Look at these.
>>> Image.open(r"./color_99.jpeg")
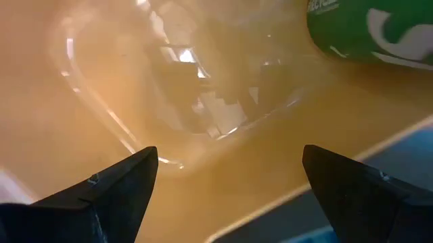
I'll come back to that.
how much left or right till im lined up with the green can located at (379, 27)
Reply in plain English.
Relative to the jaws, the side-to-side position of the green can located at (379, 27) is 5.5 centimetres to the right.
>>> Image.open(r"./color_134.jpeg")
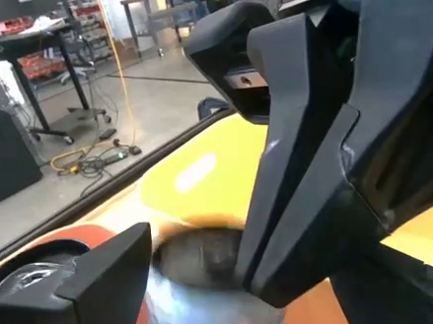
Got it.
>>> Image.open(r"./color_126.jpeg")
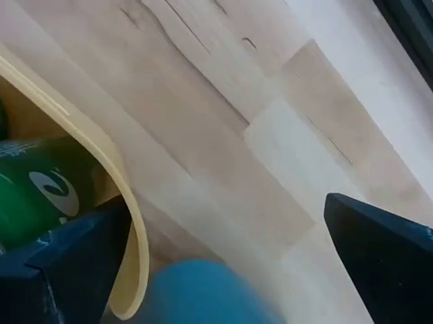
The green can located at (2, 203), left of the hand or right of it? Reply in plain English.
To bring the tool in line with the green can located at (2, 203), nudge it left.
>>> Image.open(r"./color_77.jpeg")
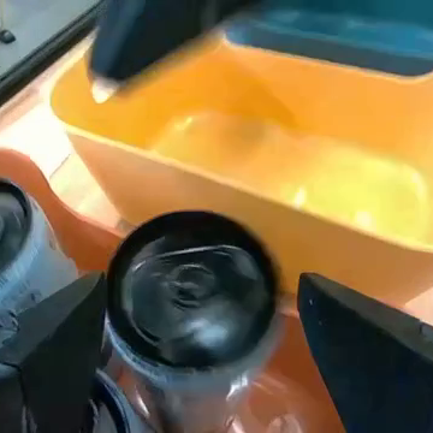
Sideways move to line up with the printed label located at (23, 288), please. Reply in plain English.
Lining my fingers up with the printed label located at (23, 288) takes a sideways move of 6.3 centimetres to the left.
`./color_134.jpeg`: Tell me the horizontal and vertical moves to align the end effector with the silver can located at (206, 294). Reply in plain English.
Lining up the fingers on the silver can located at (206, 294) means moving them 1.1 centimetres to the left and 1.2 centimetres down.
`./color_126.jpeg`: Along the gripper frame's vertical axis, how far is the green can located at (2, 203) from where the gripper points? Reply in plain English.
In the gripper frame, the vertical correction needed to align with the green can located at (2, 203) is 1.1 centimetres up.
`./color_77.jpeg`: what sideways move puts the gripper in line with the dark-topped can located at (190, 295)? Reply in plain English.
The lateral move that lines the hand up with the dark-topped can located at (190, 295) is 0.3 centimetres to the left.
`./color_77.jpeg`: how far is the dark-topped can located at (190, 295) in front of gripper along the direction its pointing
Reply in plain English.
The approach-axis offset between the TCP and the dark-topped can located at (190, 295) is 0.6 centimetres.
